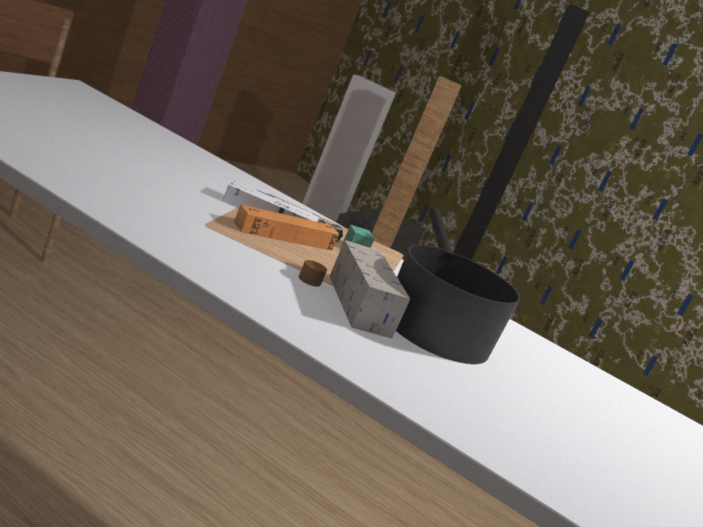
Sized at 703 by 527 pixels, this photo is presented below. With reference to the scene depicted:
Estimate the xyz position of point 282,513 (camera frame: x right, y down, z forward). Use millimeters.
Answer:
(-186, 674, 2195)

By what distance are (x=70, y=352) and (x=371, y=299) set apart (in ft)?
5.179

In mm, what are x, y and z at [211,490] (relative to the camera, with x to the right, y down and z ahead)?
(-373, 605, 2166)

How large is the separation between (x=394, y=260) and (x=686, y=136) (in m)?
2.608

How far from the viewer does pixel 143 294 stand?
121.06 inches

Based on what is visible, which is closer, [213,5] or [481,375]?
[481,375]

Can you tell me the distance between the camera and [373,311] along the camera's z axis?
4.078ft

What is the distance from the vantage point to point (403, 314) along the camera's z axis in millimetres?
1296

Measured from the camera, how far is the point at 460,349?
1279 mm

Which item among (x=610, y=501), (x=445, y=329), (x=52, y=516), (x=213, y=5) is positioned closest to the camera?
(x=610, y=501)

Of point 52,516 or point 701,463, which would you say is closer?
point 701,463

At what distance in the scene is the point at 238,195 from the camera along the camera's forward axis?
157.0 cm

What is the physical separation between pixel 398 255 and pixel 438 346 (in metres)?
0.459

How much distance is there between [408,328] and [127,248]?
449mm

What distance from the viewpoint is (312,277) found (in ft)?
4.398

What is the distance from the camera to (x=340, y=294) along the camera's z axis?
4.379 feet

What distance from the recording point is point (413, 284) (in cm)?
128.5
